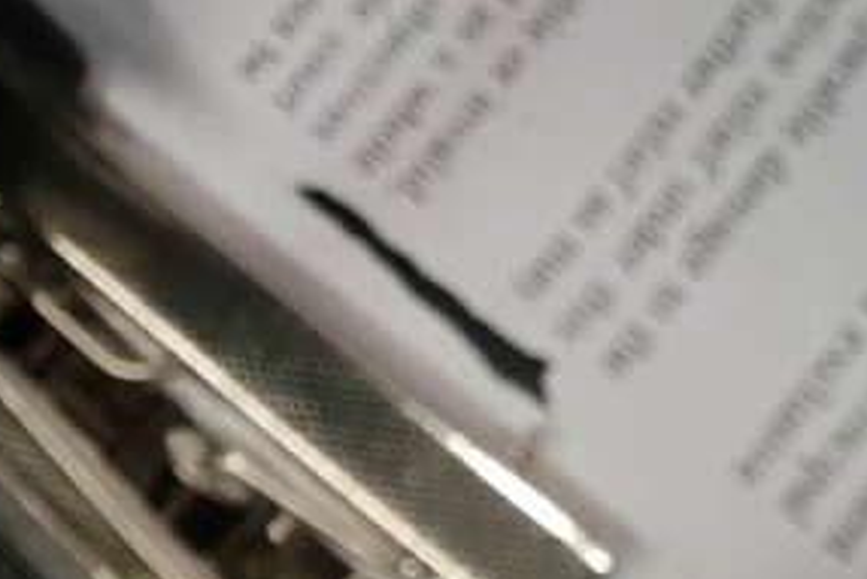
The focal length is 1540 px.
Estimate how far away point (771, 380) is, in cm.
11.4
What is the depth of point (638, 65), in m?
0.122
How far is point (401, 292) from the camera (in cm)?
12.3
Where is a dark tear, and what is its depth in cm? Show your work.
Position in the image: (516, 362)
Opposite edges: (304, 196), (544, 385)
Size in pixels = √((544 - 304)² + (385 - 196)²) = 305 px
True size ≈ 2.5 cm
Distance from the camera = focal length × true size / size in pixels = 1540 × 2.5 / 305 = 12.6 cm
